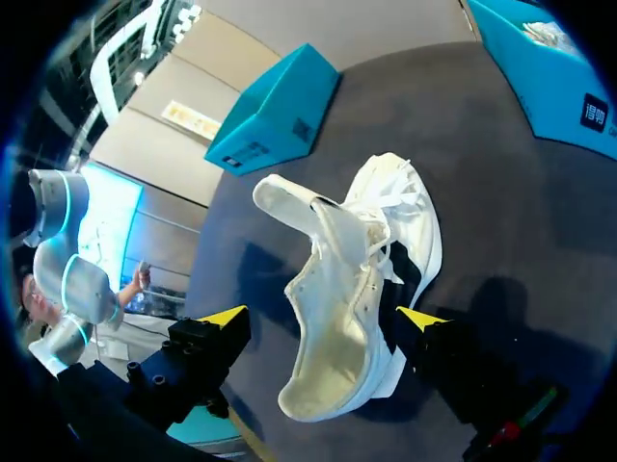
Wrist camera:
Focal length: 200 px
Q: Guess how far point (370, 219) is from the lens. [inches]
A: 6.2 inches
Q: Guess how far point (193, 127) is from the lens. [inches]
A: 61.2 inches
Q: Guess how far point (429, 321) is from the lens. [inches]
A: 3.2 inches
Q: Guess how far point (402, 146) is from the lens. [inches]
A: 10.2 inches
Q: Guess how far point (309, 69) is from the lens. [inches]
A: 13.9 inches
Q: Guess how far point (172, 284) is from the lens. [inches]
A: 62.2 inches
